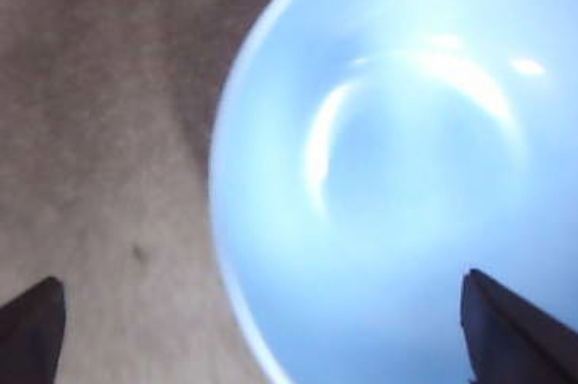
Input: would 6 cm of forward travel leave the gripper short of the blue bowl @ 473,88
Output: yes
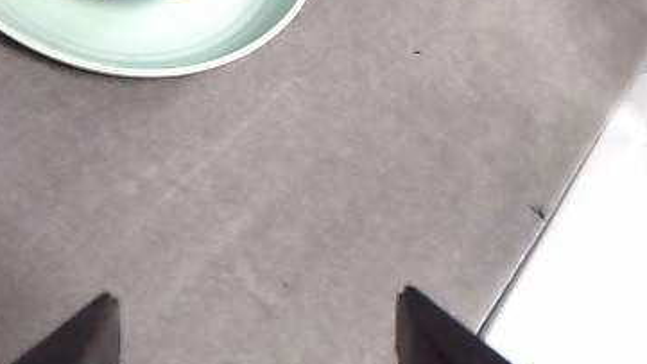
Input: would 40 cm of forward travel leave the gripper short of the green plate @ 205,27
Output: no
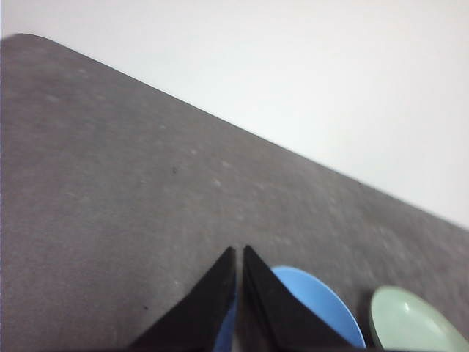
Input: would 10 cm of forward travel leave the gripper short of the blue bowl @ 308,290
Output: yes
